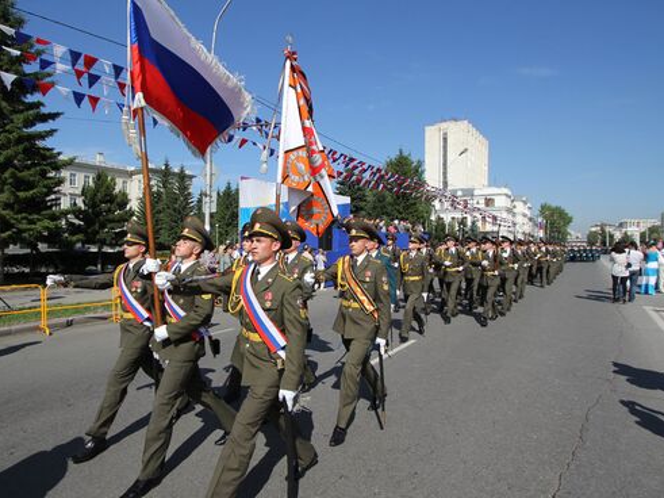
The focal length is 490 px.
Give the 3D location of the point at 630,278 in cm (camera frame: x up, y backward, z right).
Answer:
(-96, -1679, 983)

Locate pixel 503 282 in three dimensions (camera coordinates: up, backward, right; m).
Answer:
(-0.91, -13.76, 4.68)

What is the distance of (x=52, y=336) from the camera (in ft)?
31.1

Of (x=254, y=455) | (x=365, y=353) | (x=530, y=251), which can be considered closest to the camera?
(x=254, y=455)

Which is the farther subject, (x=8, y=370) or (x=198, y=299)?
(x=8, y=370)

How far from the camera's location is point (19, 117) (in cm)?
1897

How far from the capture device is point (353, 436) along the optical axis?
15.2ft

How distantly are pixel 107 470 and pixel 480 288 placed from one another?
447 inches

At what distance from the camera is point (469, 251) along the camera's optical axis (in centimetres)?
1335

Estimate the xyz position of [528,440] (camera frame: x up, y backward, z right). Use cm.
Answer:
(-175, -462, 179)

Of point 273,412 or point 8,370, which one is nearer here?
point 273,412

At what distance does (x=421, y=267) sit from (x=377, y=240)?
4313 mm

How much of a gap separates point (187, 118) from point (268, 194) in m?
16.3

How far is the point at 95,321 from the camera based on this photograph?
1128cm

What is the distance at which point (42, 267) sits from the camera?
2663 cm

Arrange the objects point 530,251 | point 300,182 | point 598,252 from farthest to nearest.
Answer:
point 598,252 → point 530,251 → point 300,182

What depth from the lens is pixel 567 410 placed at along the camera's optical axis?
216 inches

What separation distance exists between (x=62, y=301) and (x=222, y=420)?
12637 mm

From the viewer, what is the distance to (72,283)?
402cm

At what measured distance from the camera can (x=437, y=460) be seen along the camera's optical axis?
4.11 meters

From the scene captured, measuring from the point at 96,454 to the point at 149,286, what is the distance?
57.3 inches

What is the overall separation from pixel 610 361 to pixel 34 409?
799cm

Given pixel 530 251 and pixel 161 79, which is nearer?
pixel 161 79
